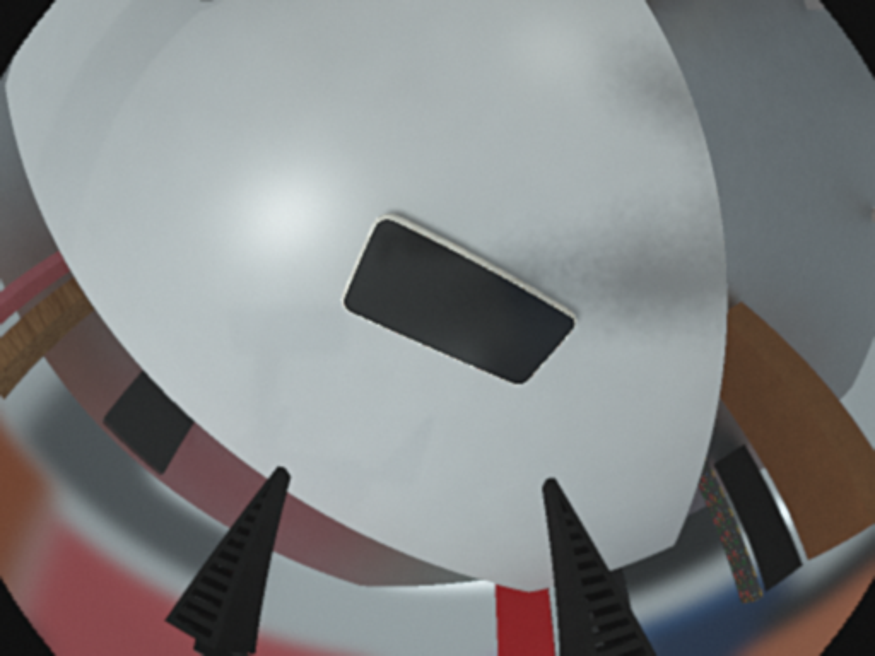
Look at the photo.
The phone at column 453, row 301 lies ahead of the gripper tips, along the gripper axis, by 11.5 centimeters.
To be level with the spot at pixel column 520, row 453, the gripper must still advance 12.3 centimeters.
